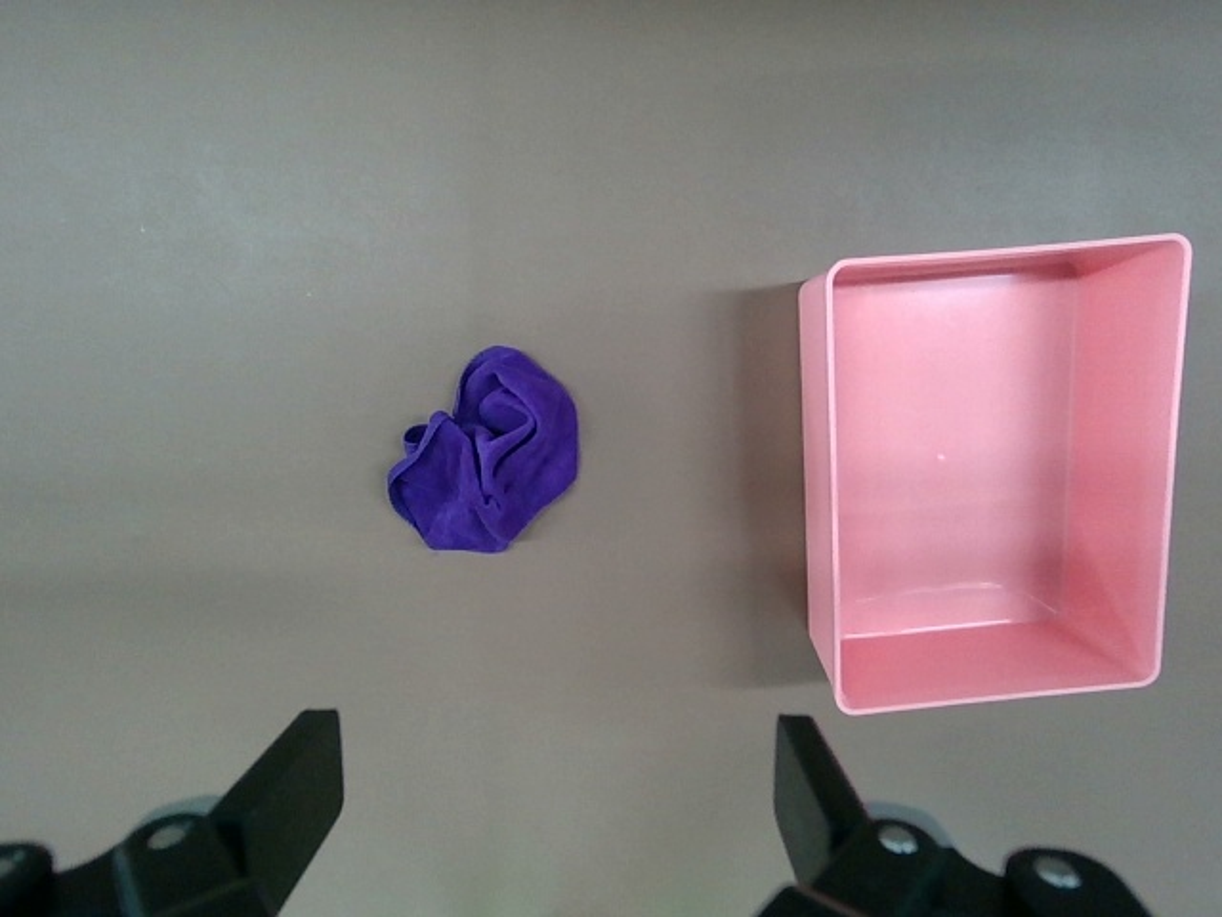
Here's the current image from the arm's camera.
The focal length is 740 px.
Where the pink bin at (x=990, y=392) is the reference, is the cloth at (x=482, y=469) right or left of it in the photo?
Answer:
Left.
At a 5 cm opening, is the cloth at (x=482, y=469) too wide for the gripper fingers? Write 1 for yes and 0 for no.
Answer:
1
